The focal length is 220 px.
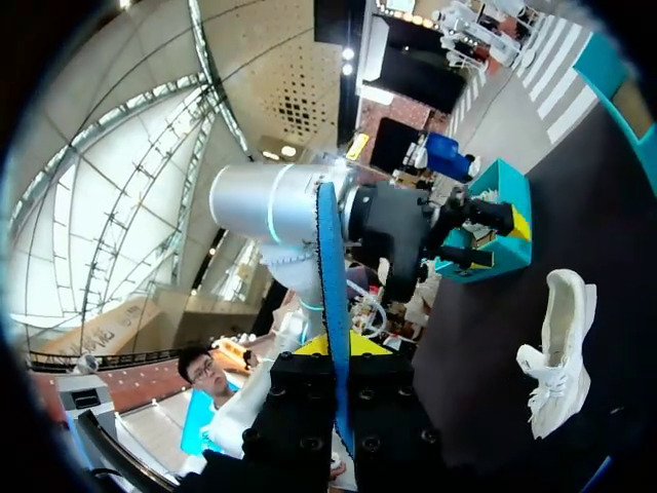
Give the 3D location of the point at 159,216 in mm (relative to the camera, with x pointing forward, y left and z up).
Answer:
(3438, 4034, 804)

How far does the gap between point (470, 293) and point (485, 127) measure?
3.398 meters

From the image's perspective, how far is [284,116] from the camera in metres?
6.136

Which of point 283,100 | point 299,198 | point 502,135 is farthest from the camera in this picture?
point 283,100

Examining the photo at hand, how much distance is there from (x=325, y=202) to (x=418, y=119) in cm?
735.8

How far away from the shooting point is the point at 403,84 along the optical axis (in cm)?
482.7

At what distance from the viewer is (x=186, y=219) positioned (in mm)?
4281

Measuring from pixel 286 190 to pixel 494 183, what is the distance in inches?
26.82

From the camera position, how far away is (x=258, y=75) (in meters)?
4.618

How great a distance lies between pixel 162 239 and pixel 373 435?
17.910 ft

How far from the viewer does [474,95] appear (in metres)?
3.211

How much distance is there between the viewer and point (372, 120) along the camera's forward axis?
20.006ft

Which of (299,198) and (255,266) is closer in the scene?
(299,198)

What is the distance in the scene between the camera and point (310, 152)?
680.9cm

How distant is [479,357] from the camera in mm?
457

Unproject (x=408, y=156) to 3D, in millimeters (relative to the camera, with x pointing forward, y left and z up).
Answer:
(6193, -2069, 3057)

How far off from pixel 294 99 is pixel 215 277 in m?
6.229

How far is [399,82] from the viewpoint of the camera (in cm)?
481.5

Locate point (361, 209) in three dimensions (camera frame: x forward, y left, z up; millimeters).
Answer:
(213, -19, 44)

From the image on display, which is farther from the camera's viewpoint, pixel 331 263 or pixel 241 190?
pixel 241 190

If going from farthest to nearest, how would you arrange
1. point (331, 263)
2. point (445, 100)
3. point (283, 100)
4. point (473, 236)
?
point (283, 100) → point (445, 100) → point (473, 236) → point (331, 263)

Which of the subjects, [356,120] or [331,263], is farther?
[356,120]

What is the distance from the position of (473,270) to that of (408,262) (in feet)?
1.762
